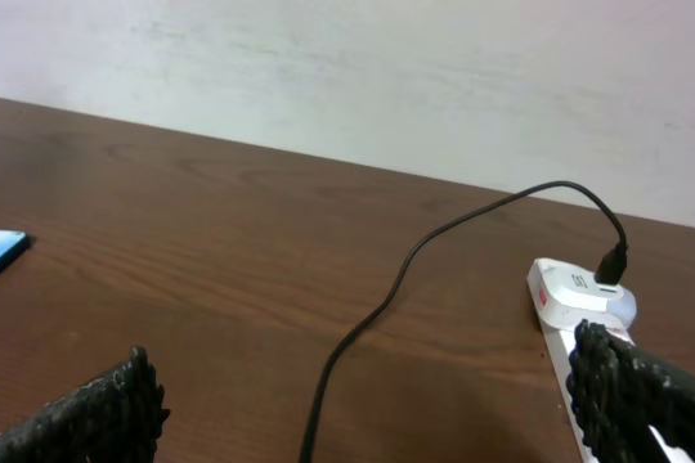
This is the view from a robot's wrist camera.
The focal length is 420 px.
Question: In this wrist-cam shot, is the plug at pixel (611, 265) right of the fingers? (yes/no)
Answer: Yes

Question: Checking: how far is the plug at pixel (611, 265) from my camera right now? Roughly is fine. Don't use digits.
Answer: Thirty-three centimetres

